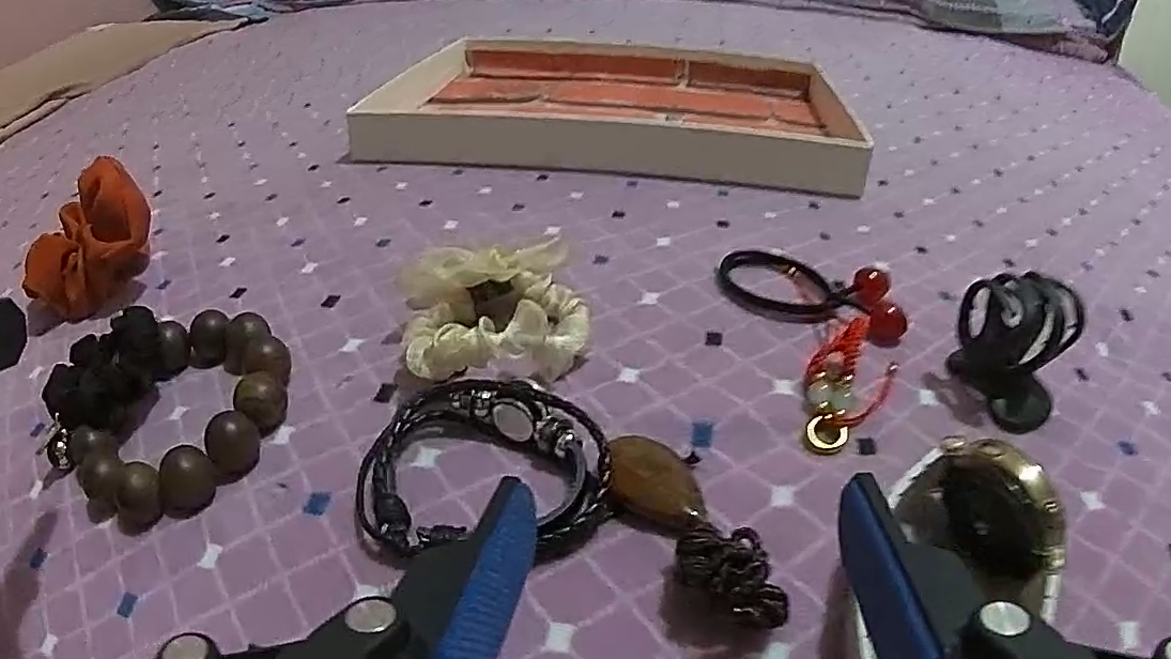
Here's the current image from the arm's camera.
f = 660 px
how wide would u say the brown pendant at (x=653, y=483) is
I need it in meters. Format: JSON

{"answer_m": 0.024}

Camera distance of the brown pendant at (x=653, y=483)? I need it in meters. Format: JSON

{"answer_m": 0.175}

